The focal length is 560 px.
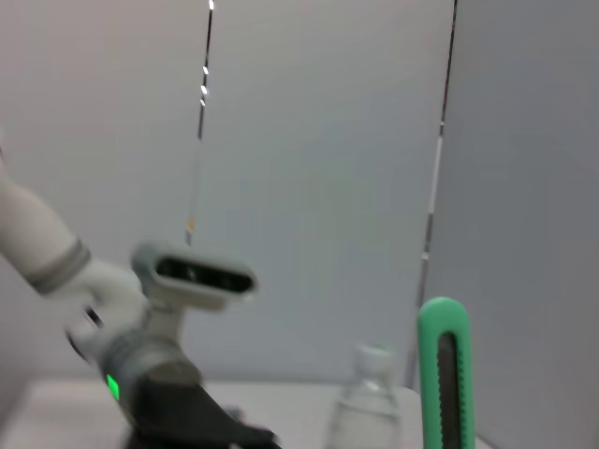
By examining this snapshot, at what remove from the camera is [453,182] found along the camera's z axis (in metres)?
0.917

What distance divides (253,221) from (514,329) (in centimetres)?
41.9

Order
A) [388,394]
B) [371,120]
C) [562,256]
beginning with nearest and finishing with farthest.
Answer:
1. [388,394]
2. [562,256]
3. [371,120]

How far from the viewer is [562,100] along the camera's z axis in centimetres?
71.2

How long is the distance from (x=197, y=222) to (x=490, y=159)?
1.492 feet

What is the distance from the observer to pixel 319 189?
0.933 m

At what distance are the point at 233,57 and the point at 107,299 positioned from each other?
0.496m

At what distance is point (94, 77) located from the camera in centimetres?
83.2

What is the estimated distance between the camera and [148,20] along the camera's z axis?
2.772ft

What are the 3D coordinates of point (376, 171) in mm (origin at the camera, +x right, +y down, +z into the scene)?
(119, -92, 954)

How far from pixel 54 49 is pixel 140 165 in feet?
0.650

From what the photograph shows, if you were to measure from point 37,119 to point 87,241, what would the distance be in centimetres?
18.9

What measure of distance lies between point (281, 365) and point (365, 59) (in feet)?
1.723

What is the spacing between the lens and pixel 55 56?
0.816 metres

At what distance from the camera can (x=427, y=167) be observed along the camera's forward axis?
0.976 meters

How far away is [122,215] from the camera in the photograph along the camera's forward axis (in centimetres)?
86.2

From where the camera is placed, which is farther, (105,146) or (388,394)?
(105,146)

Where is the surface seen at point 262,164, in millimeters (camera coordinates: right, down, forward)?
(-70, -99, 907)

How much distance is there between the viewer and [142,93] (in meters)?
0.852

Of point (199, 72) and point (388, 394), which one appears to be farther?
point (199, 72)

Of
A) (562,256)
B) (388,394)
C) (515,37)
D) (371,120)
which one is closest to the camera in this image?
(388,394)

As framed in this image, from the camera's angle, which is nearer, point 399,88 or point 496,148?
point 496,148

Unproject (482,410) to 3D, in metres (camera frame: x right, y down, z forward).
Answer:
(0.242, 0.253, 0.785)
